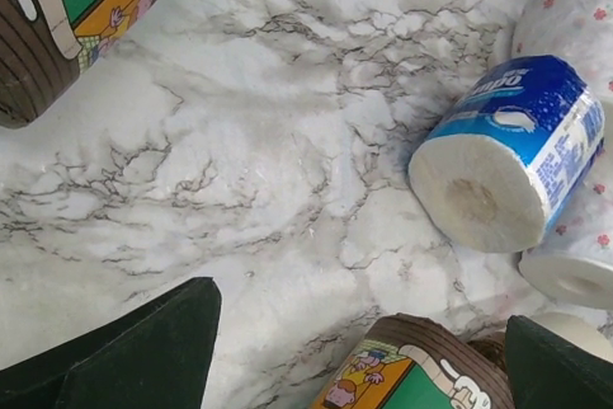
Is the white roll located at column 589, row 18 at a distance of less than 700 mm from the tips of the gripper fingers?
A) No
B) Yes
B)
